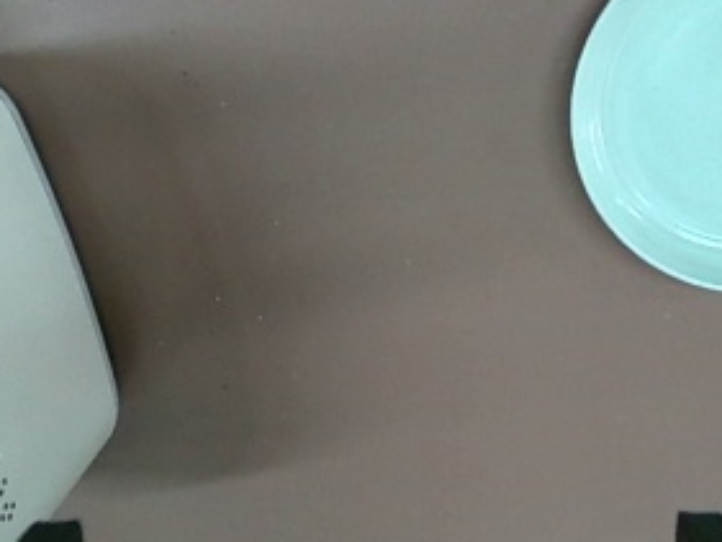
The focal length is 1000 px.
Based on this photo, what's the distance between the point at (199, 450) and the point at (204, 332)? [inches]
approx. 3.2 inches
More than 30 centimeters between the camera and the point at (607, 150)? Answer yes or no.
yes
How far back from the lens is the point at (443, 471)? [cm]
approx. 62.3 centimeters
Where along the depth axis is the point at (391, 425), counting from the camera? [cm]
approx. 61.6 centimeters
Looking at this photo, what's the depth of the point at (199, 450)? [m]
approx. 0.642 meters
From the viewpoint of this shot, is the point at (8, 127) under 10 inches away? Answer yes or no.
no
